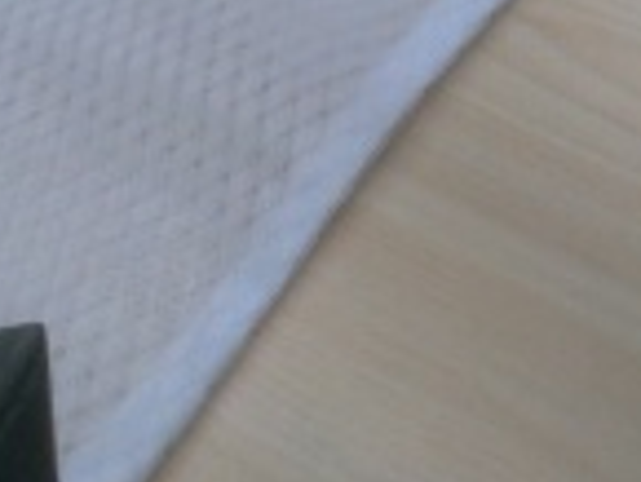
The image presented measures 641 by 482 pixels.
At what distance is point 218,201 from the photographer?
0.620 feet

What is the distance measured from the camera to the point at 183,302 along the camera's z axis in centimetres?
17.7

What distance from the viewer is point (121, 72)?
0.207m

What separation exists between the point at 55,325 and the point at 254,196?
45mm

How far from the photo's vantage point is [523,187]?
0.192m

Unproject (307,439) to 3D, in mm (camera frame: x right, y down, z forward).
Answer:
(-2, 34, 162)

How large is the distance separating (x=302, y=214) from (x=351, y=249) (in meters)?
0.012

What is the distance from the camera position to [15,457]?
83 mm

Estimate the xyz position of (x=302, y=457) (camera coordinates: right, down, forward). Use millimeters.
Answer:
(-3, 37, 161)

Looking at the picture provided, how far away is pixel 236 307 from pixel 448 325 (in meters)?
0.039

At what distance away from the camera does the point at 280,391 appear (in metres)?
0.167

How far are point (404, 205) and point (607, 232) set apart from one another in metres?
0.039

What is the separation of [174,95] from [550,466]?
10.6 cm

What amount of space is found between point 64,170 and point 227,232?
0.037 meters

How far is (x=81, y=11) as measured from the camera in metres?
0.218

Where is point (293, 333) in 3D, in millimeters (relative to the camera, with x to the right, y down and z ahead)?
(-5, 17, 173)

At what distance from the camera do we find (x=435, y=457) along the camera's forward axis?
6.33 inches

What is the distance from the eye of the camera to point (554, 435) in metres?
0.163
